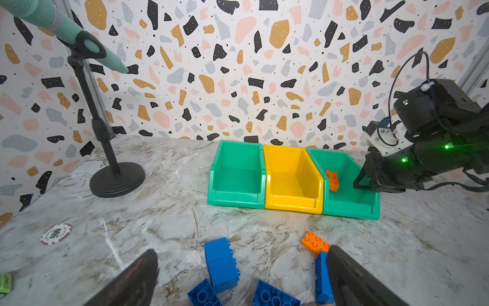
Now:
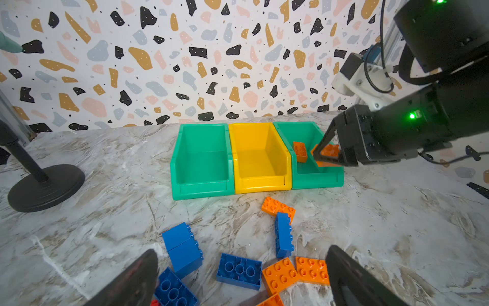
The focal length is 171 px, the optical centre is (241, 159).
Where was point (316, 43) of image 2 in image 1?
[375, 83]
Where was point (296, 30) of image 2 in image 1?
[354, 70]
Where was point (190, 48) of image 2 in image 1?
[249, 79]
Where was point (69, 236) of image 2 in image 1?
[126, 225]
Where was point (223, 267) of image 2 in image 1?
[259, 295]
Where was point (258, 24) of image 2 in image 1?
[316, 62]
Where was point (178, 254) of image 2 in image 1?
[217, 268]
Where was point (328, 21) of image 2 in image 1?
[390, 63]
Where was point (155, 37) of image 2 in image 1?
[222, 68]
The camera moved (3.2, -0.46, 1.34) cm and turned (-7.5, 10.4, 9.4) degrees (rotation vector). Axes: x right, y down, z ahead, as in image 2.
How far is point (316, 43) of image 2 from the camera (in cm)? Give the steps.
Same point in image 1: (375, 83)
Lens distortion: small, but non-square pixels can throw off triangulation
Depth by eye ≈ 58.8 cm
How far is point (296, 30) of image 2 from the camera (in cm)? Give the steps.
Same point in image 1: (354, 70)
Lens distortion: small, but non-square pixels can throw off triangulation
Depth by eye ≈ 55.0 cm
